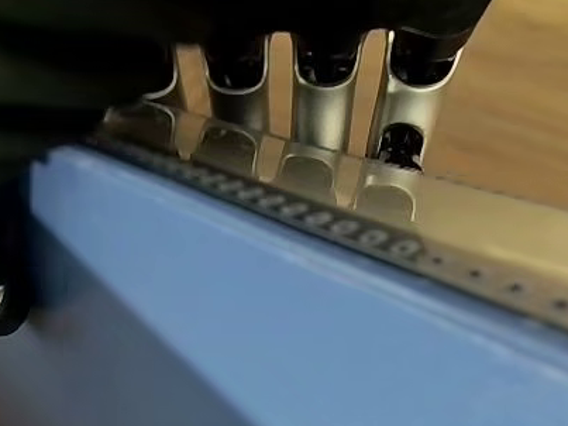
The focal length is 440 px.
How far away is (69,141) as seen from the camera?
0.217ft

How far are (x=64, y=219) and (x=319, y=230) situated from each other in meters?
0.047

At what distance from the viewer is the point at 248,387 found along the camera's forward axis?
0.063 metres

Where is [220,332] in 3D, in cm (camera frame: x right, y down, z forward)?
(-1.0, 1.8, 6.6)

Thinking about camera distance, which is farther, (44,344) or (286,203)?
(44,344)

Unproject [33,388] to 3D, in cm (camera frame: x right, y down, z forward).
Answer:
(-7.4, 5.2, 11.8)

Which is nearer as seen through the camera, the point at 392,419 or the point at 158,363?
the point at 392,419

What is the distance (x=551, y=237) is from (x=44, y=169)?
76 millimetres

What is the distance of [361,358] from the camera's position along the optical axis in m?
0.051

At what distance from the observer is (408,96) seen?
13.0 cm

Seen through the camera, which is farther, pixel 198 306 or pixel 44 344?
pixel 44 344

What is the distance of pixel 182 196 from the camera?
61 millimetres

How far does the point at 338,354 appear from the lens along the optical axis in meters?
0.054

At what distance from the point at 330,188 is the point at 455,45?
0.060 m

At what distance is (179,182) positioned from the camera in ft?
0.207

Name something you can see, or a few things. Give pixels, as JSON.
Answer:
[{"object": "blue folder", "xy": [327, 385]}]

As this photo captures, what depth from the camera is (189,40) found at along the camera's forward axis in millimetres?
64
